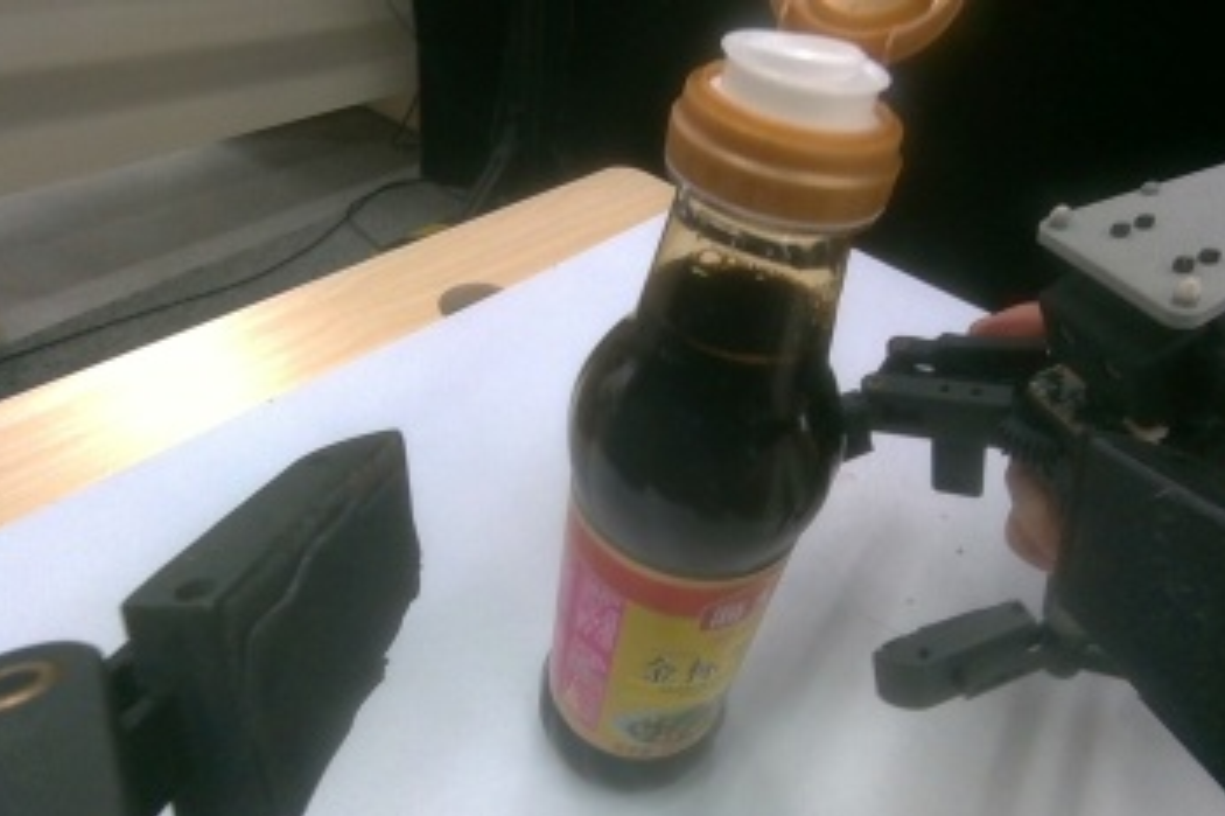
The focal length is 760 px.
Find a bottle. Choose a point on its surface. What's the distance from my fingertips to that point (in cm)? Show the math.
Where the fingertips would meet: pixel (726, 471), depth ≈ 11.4 cm
Bottle: pixel (705, 411), depth ≈ 15.3 cm
Ahead = object depth − fingertip depth = 15.3 − 11.4 = 3.9 cm
Right of the fingertips ≈ -0.1 cm
Down from the fingertips ≈ -0.9 cm
Total distance = √(ahead² + right² + down²) = √(3.9² + (-0.1)² + (-0.9)²) = 4.0 cm
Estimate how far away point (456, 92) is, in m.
1.520
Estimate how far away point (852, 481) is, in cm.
39.6
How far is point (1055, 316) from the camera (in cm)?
21.1
